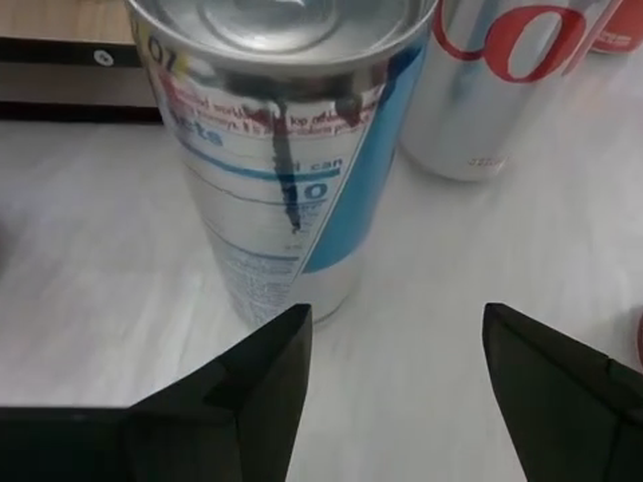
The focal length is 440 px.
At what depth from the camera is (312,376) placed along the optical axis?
17.0 cm

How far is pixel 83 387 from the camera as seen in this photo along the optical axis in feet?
0.537

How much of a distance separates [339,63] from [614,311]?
19.3 centimetres

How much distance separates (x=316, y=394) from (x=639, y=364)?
0.141 m

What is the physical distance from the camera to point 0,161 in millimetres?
207

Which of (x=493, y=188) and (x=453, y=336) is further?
(x=493, y=188)

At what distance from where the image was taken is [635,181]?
225mm

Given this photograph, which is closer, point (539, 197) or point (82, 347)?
point (82, 347)

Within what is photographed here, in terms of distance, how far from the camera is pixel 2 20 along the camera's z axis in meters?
0.183

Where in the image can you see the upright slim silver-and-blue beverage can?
(284, 147)

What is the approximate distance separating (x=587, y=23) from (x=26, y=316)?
0.741ft

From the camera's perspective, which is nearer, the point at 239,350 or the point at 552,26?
the point at 239,350

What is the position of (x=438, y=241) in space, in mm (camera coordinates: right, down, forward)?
(55, 0, 201)

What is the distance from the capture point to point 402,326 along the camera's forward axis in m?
0.181

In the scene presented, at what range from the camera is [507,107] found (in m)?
0.162

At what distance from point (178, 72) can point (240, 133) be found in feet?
0.041

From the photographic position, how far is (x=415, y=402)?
0.167 meters

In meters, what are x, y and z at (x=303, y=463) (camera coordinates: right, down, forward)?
(-0.006, 0.080, 0.155)
